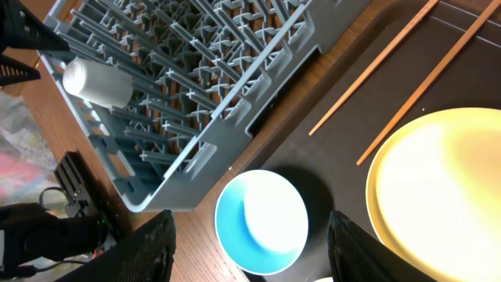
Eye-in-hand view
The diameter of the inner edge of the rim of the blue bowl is 10.8 centimeters.
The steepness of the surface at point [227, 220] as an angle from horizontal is 70°.
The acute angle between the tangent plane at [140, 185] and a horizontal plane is 87°.
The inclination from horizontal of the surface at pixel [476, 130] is 19°.
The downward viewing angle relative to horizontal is 63°.
